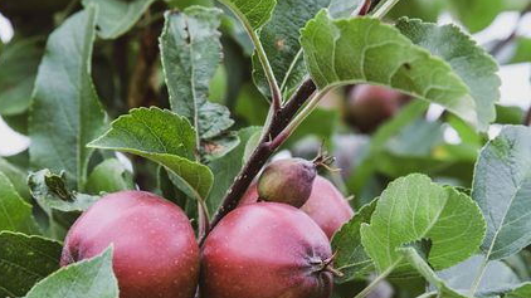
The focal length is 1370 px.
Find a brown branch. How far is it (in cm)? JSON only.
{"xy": [263, 149], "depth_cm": 66.8}
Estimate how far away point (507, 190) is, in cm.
70.2
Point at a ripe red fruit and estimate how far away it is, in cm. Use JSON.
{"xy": [140, 257], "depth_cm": 64.0}
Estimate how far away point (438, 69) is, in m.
0.573
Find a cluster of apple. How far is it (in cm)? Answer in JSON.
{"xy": [228, 277], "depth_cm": 64.8}
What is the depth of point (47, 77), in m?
0.810
